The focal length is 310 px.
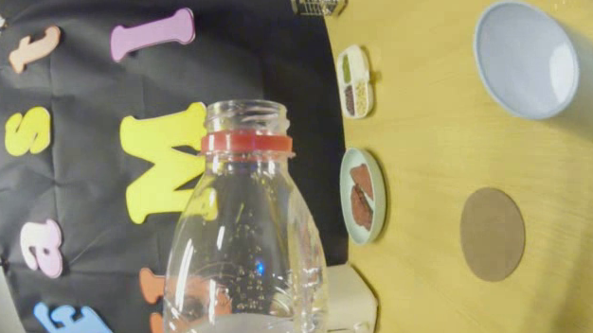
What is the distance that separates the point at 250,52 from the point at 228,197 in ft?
2.689

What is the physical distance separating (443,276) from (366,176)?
0.917 feet

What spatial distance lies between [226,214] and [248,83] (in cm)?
77.3

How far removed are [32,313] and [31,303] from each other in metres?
0.063

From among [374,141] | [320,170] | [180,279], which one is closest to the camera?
[180,279]

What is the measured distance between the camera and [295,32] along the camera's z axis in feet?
2.689

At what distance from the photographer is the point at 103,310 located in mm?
795

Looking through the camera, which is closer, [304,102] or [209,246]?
[209,246]

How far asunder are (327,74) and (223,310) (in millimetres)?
813

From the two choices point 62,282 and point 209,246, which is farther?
point 62,282

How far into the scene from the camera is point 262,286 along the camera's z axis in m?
0.087

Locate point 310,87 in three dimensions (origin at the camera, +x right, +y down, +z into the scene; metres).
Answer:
(0.043, -0.244, 0.810)

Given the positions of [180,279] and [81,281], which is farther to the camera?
[81,281]

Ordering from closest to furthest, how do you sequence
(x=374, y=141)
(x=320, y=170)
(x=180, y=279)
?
(x=180, y=279)
(x=374, y=141)
(x=320, y=170)

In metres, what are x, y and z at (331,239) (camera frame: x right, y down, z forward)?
(0.093, 0.213, 0.781)

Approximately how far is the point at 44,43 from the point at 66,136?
0.505 meters

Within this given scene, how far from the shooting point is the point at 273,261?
0.299ft

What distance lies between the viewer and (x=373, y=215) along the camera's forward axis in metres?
0.523

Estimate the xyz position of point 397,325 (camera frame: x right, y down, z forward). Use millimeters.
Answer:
(195, 309, 465)

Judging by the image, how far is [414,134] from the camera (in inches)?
16.90

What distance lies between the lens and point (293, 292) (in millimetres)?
91

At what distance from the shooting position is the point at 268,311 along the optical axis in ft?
0.281

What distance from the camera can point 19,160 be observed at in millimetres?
816
